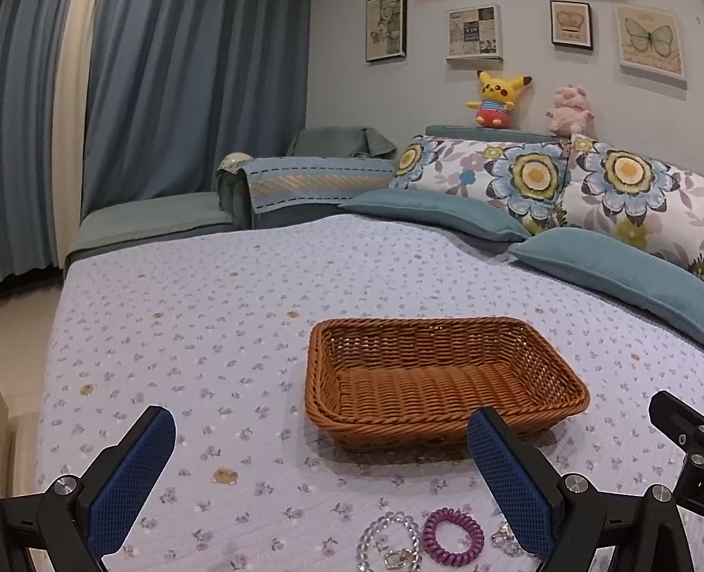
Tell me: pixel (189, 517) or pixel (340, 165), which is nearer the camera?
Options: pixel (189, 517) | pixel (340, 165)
pixel (189, 517)
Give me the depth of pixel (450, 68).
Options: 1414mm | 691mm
1414mm
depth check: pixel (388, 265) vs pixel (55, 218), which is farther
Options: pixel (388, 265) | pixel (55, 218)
pixel (55, 218)
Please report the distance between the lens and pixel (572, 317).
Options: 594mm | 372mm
594mm
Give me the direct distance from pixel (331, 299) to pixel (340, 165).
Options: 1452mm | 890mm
890mm
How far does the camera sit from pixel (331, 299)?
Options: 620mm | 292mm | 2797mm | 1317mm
620mm
